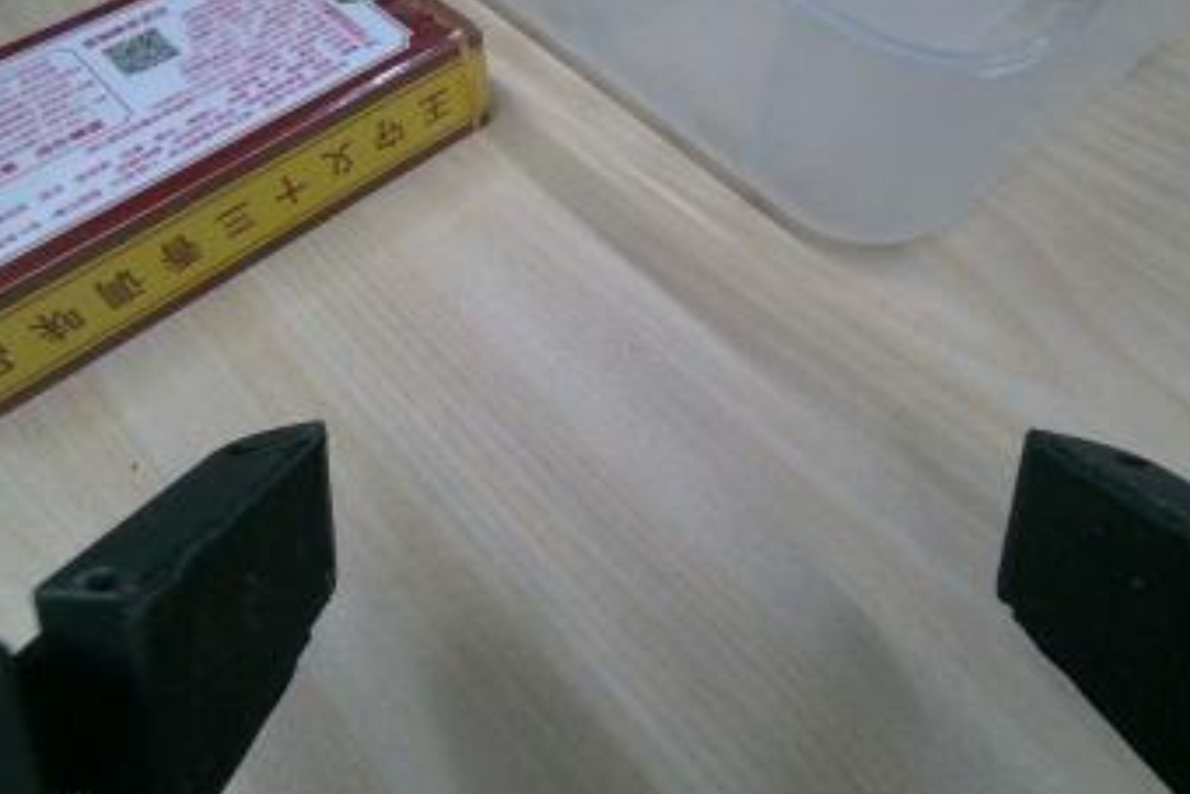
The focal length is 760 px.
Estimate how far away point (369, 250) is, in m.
0.154
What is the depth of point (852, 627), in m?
0.118
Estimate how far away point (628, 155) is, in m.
0.167
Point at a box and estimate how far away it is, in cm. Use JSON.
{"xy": [103, 162], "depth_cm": 13.3}
